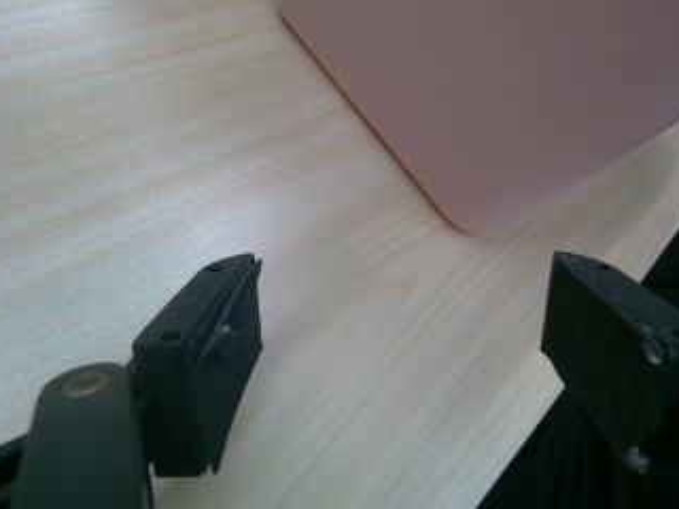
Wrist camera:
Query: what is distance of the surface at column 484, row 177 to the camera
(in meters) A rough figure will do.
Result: Roughly 0.18 m.
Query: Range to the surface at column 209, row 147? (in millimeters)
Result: Looks like 176 mm.
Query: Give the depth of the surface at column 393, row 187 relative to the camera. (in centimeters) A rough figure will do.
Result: Around 20 cm.
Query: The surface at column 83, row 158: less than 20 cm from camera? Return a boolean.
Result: True
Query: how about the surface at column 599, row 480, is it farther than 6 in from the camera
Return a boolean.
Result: True
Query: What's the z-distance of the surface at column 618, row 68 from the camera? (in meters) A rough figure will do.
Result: 0.13 m or so.
